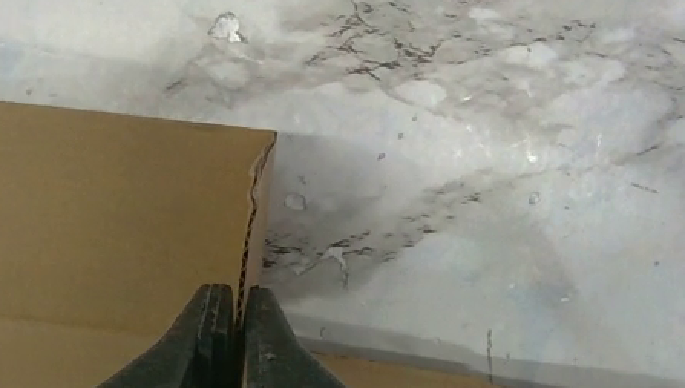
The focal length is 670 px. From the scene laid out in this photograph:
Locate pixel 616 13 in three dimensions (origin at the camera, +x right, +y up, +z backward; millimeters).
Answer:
(72, 48, -187)

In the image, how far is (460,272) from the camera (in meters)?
0.193

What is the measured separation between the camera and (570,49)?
0.617 feet

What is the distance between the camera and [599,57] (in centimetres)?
18.8

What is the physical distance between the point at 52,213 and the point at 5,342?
0.142 ft

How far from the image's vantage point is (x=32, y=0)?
0.627 feet

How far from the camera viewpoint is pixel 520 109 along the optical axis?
18.9cm

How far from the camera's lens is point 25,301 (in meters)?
0.186

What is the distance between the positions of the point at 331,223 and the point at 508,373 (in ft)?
0.217

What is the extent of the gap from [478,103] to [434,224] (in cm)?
3.6

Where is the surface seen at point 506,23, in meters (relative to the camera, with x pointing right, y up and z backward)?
(0.044, 0.046, -0.188)

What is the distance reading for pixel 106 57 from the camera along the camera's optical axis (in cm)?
19.2

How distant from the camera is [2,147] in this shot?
0.598ft

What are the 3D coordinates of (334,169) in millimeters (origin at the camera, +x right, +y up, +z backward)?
(-3, 7, -192)

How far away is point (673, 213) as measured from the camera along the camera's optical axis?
190 millimetres

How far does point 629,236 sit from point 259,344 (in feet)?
0.416

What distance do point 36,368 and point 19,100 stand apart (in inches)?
3.21

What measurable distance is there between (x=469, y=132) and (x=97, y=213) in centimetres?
10.7
